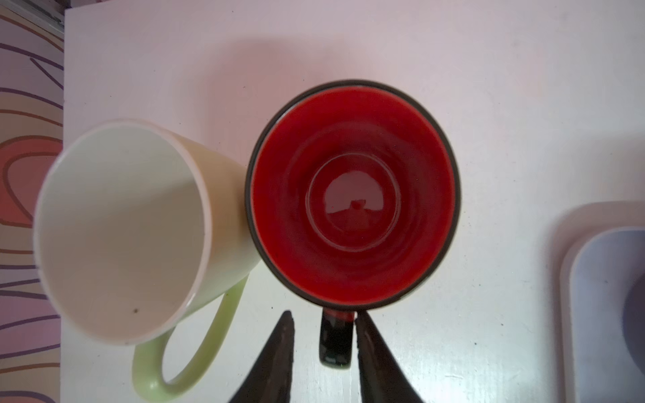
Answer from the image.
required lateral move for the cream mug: Left
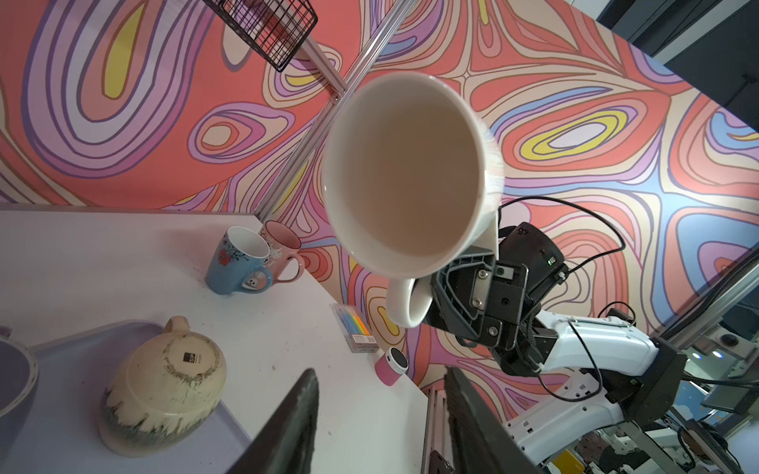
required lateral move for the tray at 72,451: Left
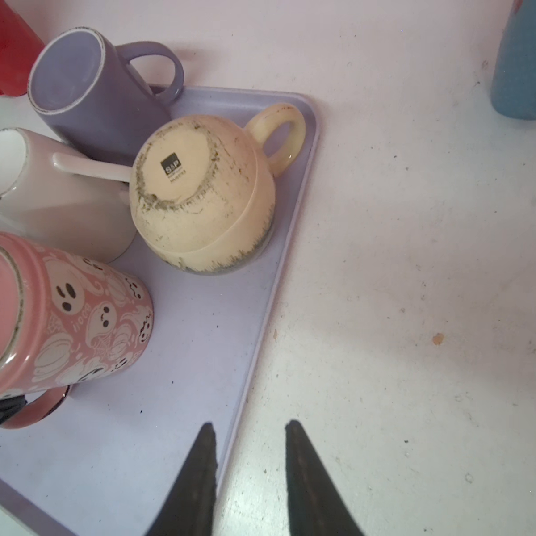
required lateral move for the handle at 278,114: Right
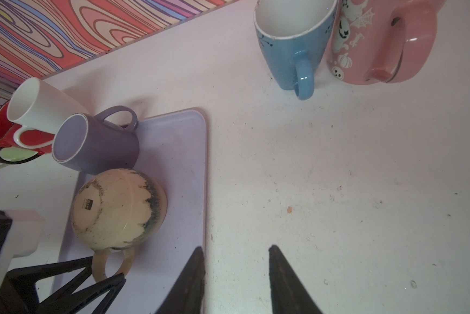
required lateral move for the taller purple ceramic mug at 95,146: Left
